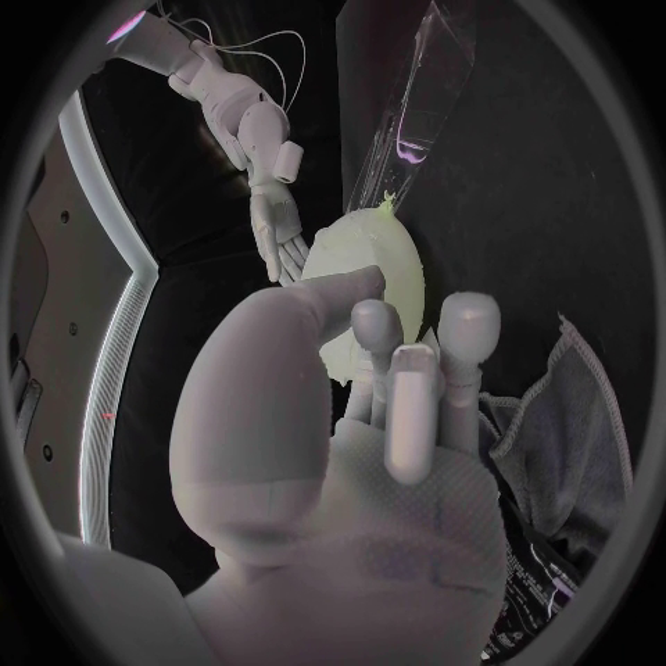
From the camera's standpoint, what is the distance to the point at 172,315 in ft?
3.444

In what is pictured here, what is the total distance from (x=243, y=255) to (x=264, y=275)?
265 mm

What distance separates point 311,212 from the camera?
1.192m

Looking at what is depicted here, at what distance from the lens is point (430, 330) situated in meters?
0.227

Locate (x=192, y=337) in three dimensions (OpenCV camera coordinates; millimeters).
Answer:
(-870, 14, 966)

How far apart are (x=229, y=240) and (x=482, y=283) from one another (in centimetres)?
150.5

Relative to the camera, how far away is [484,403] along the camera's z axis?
143 millimetres

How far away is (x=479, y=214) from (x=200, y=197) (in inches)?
61.41

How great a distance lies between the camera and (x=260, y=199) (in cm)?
27.0

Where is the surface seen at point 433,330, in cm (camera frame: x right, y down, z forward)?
(12.8, -0.4, 22.2)

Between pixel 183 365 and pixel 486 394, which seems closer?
pixel 486 394

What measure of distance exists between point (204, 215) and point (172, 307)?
0.593 meters

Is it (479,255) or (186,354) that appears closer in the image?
(479,255)

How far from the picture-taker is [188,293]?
43.69 inches

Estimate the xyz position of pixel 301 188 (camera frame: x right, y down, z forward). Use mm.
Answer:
(-211, -771, 1084)

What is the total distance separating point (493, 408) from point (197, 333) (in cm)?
129.2

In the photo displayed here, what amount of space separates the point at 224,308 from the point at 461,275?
1.178m

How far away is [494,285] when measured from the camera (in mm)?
121

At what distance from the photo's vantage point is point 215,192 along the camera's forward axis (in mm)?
1021

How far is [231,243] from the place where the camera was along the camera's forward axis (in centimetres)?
120.5

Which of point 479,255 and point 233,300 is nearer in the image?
point 479,255
